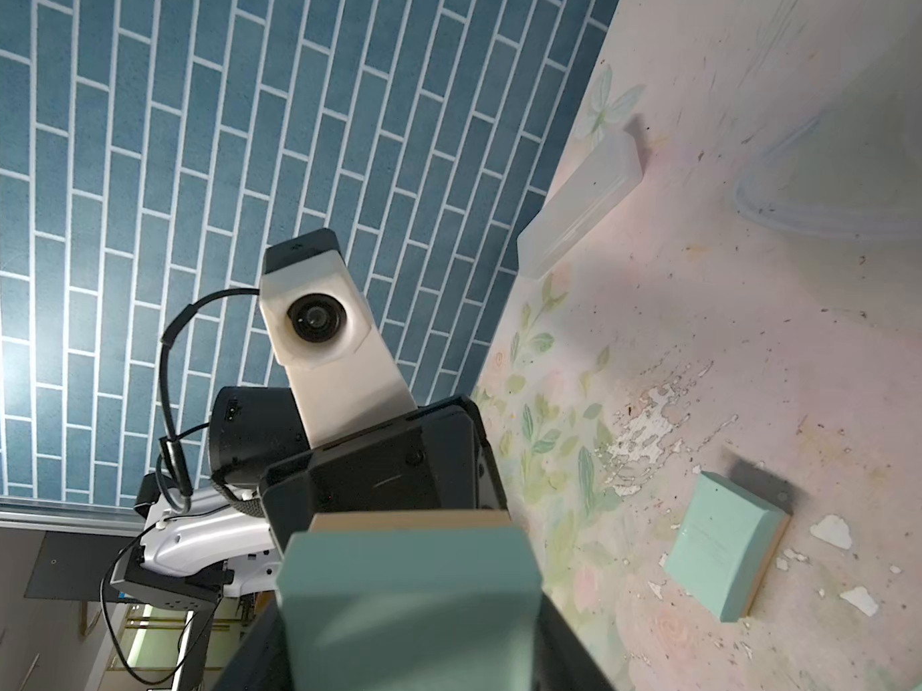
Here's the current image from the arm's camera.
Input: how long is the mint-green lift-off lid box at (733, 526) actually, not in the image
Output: Roughly 8.0 centimeters
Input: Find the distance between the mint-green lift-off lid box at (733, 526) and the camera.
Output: Roughly 30.4 centimeters
